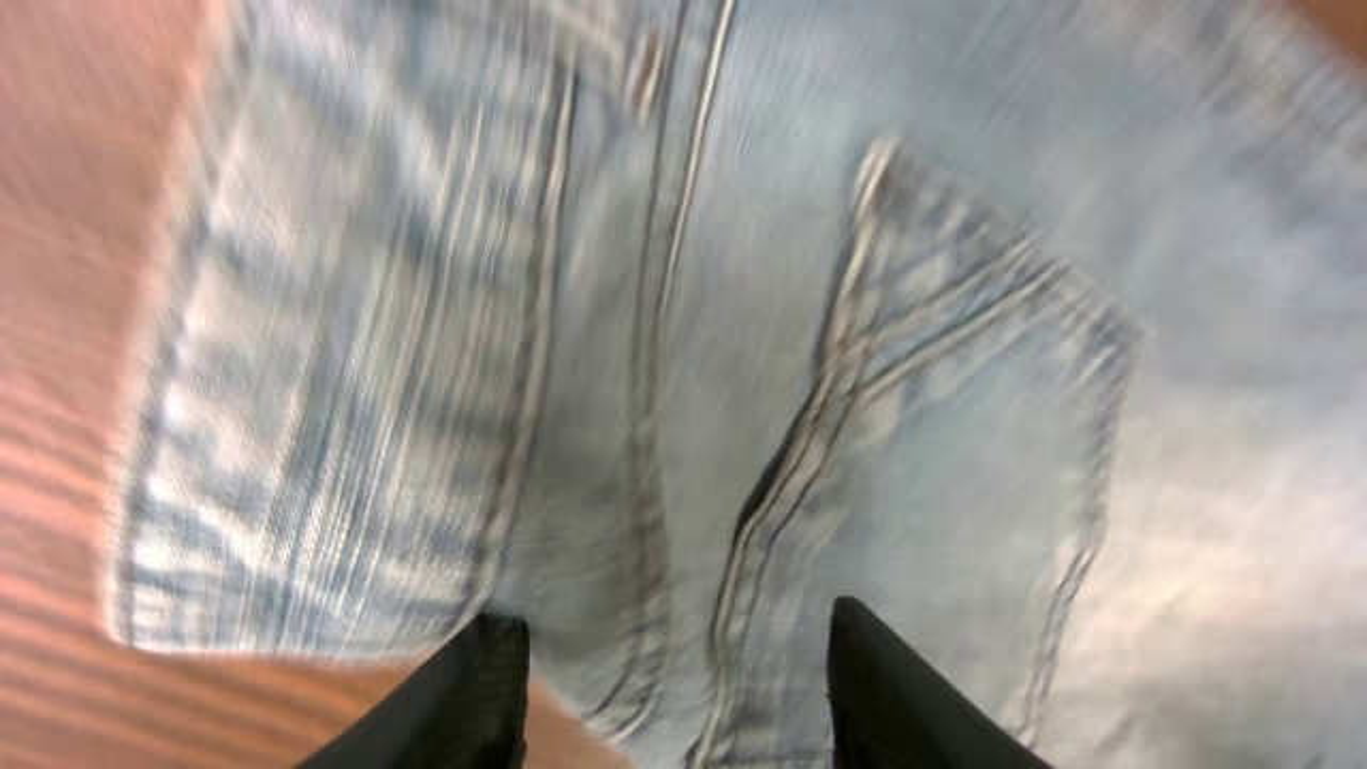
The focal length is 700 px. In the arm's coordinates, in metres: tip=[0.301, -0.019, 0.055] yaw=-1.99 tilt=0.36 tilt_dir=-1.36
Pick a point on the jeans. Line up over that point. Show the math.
Jeans: pixel (710, 312)
Going straight down, the gripper lands at: (595, 466)
Error right in the image ≈ 0.027 m
Error up in the image ≈ 0.034 m
Image right, in the arm's axes = (cos(yaw), sin(yaw)) = (cos(-1.99), sin(-1.99)) = (-0.407, -0.913)
Image up, in the arm's axes = (-sin(yaw), cos(yaw)) = (0.913, -0.407)
Move = error right × image right + error up × image up = 0.027 × (-0.407, -0.913) + 0.034 × (0.913, -0.407) = (0.020, -0.038) m
Target = tip + move = (0.301, -0.019) + (0.020, -0.038) = (0.321, -0.057) m
Length of the move = √(0.020² + (-0.038)²) = 0.043 m
Lined up before the move (within 0.02 m)? 0.043 ≥ 0.02, so no
